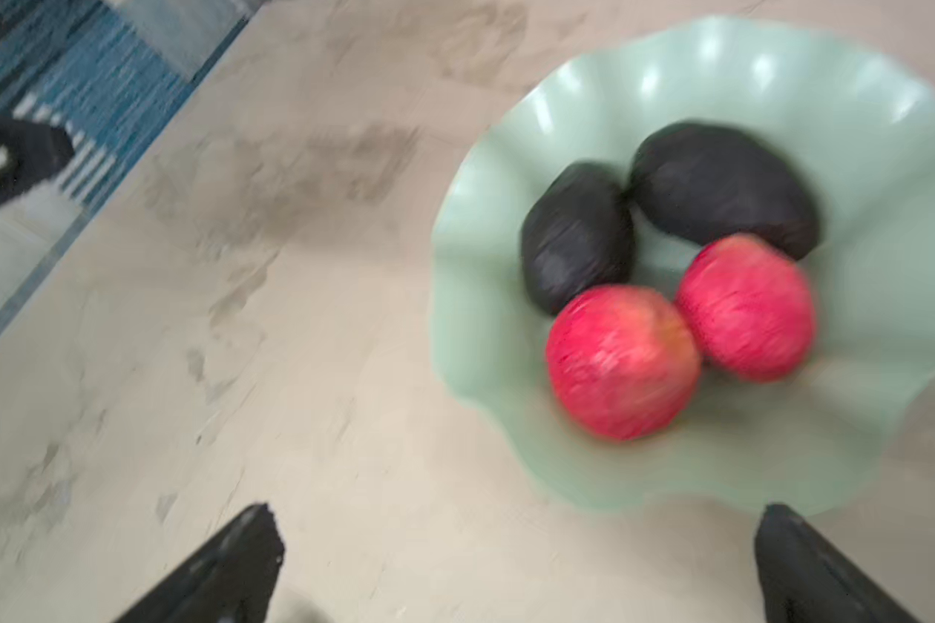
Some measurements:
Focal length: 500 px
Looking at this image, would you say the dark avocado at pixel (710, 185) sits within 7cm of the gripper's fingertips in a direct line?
nope
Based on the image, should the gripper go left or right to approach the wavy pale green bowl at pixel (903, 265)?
right
